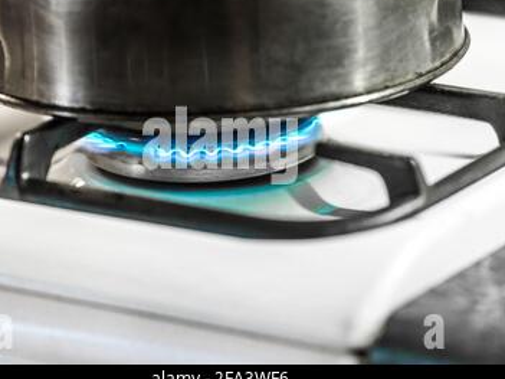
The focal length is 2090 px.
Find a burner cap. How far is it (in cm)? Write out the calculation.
Position in the image: (205, 153)
Opposite edges: (89, 159), (314, 147)
Size in the image = sqrt((314 - 89)^2 + (159 - 147)^2) = 225 px
Real size: about 8.6 cm
Distance = focal length * real size / size in the image = 2090 * 8.6 / 225 = 79.9 cm
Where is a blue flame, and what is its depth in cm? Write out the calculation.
Position in the image: (206, 156)
Opposite edges: (85, 147), (321, 136)
Size in the image = sqrt((321 - 85)^2 + (147 - 136)^2) = 236 px
Real size: about 9.1 cm
Distance = focal length * real size / size in the image = 2090 * 9.1 / 236 = 80.6 cm
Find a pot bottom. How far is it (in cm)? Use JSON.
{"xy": [238, 113], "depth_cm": 75.6}
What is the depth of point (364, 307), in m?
0.70
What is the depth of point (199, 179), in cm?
80.0
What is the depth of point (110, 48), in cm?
75.6
